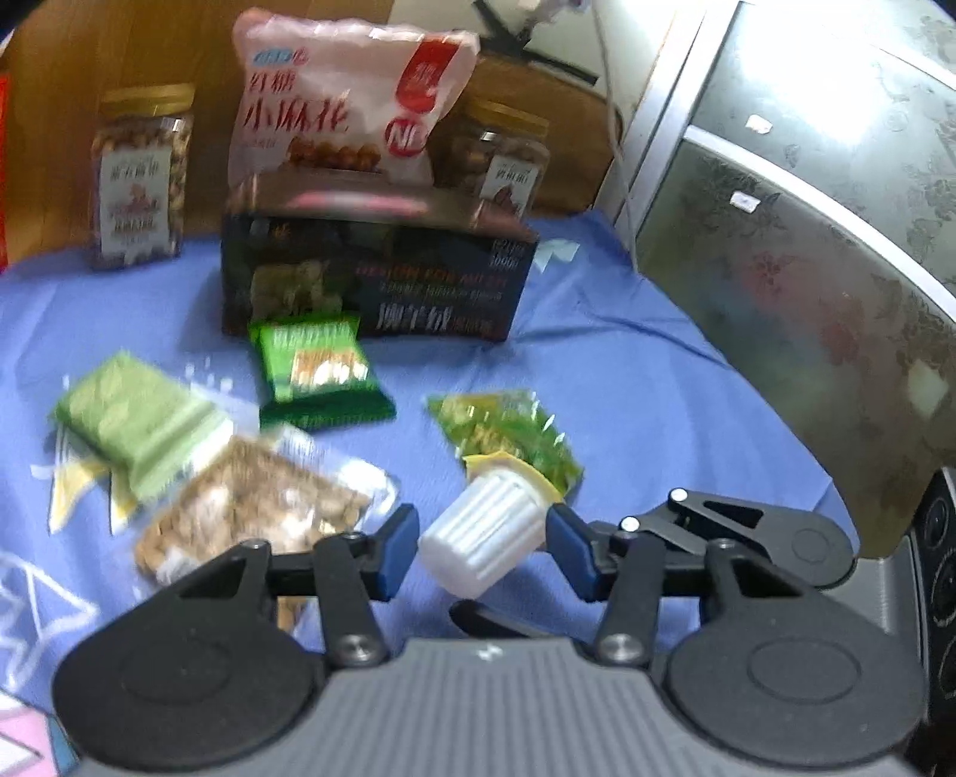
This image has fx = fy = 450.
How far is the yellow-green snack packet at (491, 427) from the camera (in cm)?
25.7
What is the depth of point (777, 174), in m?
0.429
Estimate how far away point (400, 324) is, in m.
0.286
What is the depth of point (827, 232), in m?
0.399
